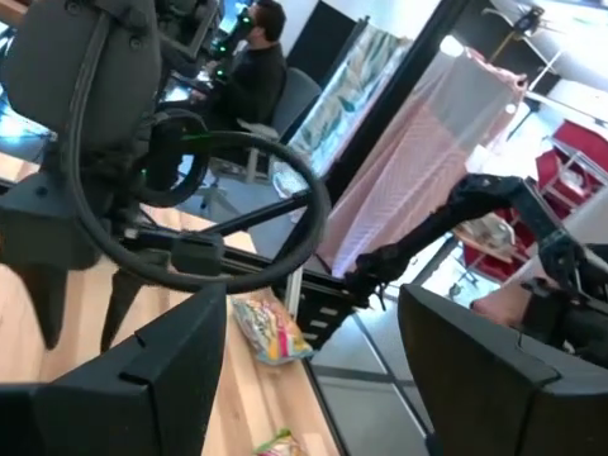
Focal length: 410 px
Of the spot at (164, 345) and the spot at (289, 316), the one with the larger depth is the spot at (289, 316).
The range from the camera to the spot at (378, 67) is 406 cm.
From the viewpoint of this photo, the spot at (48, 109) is 17 cm away.
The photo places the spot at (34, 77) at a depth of 17 cm.
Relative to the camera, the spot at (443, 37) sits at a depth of 68 cm.
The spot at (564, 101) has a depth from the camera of 468 cm.
